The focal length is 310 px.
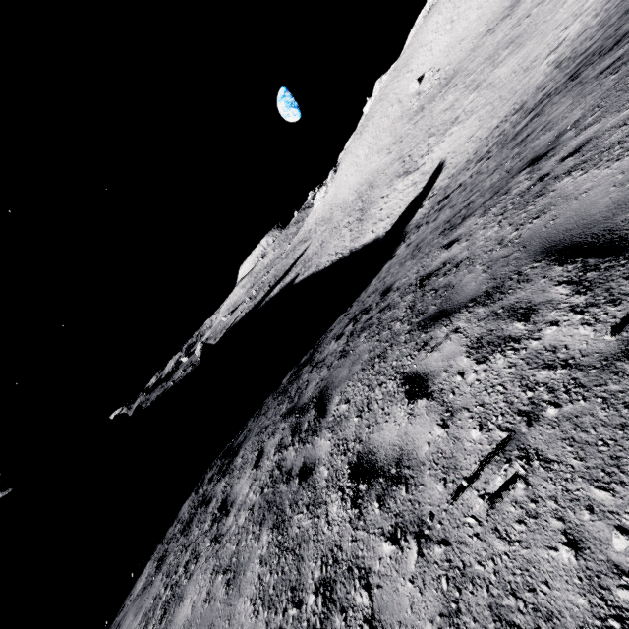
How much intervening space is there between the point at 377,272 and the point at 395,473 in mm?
17455

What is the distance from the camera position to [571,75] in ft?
31.9

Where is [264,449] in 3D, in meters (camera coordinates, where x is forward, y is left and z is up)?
(6.33, 1.00, -2.72)

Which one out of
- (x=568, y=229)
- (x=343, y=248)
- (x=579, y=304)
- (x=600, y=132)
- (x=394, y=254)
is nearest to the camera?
(x=579, y=304)

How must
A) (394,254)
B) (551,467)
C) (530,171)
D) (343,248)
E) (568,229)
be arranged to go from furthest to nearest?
(343,248)
(394,254)
(530,171)
(568,229)
(551,467)

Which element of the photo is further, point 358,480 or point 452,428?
point 358,480

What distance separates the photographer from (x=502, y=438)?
212 cm

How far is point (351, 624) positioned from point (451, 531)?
972 mm

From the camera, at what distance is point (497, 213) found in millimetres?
5309

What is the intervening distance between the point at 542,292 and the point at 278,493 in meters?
4.00

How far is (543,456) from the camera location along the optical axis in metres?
1.82

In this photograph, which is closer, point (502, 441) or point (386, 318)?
point (502, 441)

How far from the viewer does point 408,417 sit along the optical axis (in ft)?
10.3

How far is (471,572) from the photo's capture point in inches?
68.4

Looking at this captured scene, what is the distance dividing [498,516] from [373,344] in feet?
12.6

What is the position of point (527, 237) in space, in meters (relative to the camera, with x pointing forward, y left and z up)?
(3.77, -2.55, 0.92)

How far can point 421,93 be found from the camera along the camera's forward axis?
54469mm

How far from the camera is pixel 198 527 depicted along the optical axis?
250 inches

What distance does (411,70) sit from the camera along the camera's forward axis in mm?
60969

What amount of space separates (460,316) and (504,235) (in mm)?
1712

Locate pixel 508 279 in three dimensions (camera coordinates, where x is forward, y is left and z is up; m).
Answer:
(3.32, -2.05, 0.37)

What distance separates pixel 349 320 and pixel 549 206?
6.99 m

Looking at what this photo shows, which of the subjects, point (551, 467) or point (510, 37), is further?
point (510, 37)
